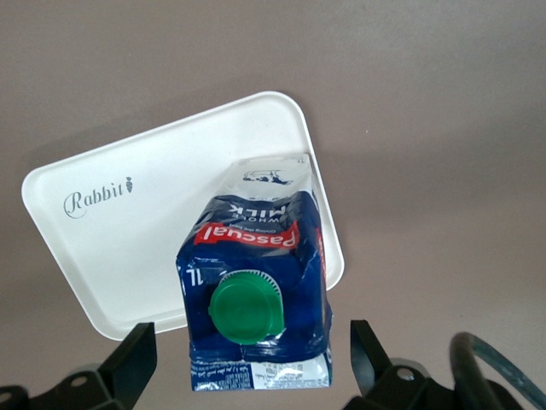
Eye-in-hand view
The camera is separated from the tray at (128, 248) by 36.0 centimeters.
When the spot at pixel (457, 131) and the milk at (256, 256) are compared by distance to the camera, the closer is the milk at (256, 256).
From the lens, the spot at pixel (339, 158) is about 32.8 centimeters away.
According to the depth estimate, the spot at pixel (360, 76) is 30.4 centimeters from the camera.
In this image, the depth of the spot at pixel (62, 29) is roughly 30.2 centimeters.
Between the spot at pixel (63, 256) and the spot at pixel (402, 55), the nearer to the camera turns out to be the spot at pixel (402, 55).
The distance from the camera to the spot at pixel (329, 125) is 31.9 centimeters.
